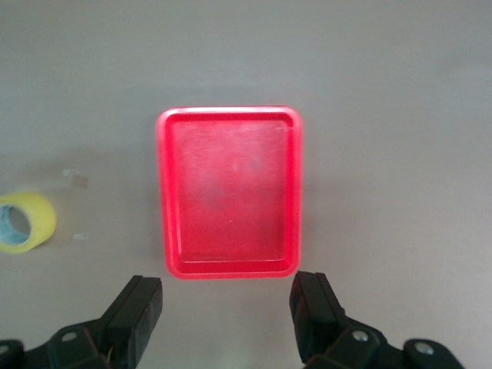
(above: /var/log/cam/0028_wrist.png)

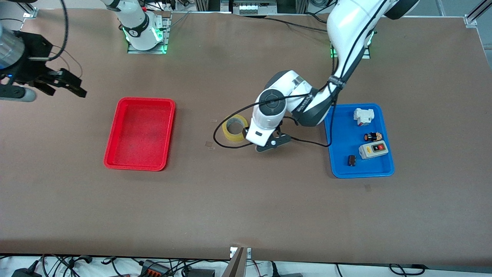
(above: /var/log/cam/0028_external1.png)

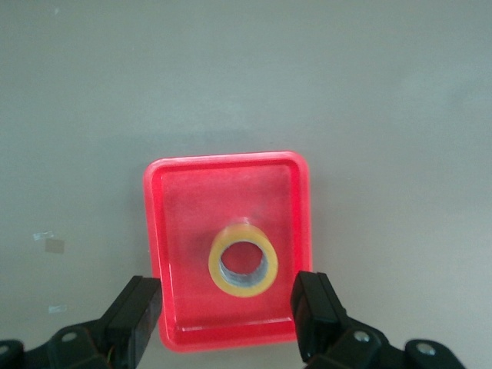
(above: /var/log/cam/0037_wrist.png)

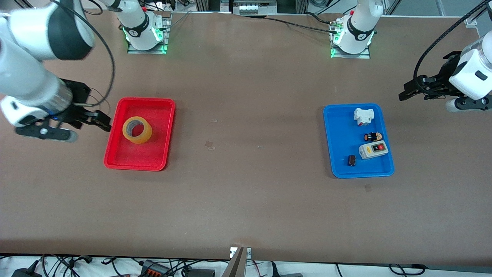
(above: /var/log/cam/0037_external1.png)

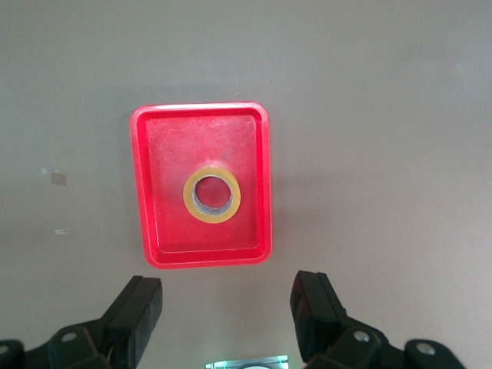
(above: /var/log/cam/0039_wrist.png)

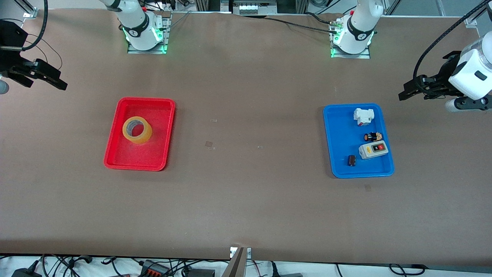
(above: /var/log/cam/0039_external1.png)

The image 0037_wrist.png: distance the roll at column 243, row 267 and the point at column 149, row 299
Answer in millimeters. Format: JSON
{"answer_mm": 341}
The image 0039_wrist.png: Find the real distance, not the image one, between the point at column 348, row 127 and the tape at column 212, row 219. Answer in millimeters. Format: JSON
{"answer_mm": 334}
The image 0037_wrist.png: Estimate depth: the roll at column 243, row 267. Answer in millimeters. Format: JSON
{"answer_mm": 527}
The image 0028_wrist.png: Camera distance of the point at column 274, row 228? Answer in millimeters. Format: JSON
{"answer_mm": 604}
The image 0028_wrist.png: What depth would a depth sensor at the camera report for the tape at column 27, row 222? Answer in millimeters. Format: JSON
{"answer_mm": 596}
